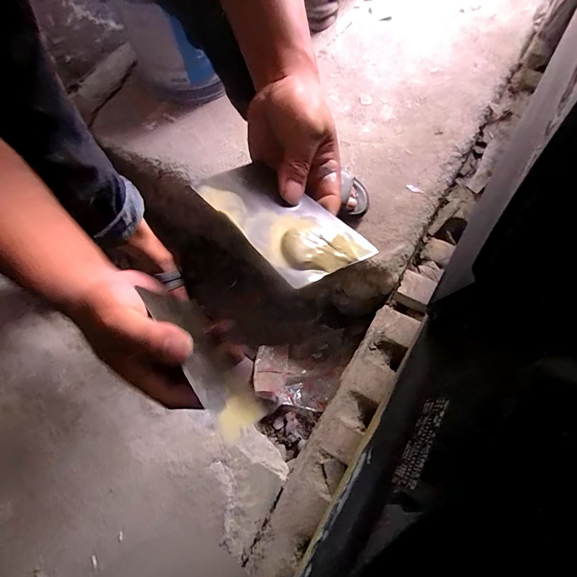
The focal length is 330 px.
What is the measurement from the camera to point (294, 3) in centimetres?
27.6

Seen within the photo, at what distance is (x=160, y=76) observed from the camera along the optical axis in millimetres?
813

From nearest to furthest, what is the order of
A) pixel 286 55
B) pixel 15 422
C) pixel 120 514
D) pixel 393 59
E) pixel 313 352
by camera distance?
pixel 286 55
pixel 120 514
pixel 15 422
pixel 313 352
pixel 393 59

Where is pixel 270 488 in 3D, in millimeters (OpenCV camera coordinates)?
(-31, 346, 573)

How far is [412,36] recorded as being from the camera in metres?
0.99

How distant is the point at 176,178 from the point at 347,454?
72.4cm

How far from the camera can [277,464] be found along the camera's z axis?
0.61 meters

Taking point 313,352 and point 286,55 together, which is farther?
point 313,352

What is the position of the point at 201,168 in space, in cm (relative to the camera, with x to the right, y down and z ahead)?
(-21.5, -29.6, 81.6)

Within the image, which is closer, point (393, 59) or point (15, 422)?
point (15, 422)

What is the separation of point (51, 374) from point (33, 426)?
0.302 ft

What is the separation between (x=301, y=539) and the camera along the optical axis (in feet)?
1.78

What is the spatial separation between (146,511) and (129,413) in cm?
15.9

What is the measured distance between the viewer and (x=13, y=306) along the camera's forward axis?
70.8cm

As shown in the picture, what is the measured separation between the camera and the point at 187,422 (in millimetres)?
608

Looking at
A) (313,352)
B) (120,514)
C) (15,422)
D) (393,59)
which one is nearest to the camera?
(120,514)

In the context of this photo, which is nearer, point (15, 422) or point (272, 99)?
point (272, 99)

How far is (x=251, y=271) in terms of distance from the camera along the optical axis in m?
0.89

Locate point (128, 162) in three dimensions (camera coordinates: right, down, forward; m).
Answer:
(-0.409, -0.323, 0.848)

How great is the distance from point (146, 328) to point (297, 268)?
107 mm

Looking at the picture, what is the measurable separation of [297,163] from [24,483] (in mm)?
662

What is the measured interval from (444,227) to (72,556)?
942 millimetres

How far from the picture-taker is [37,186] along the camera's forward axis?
29.3 centimetres
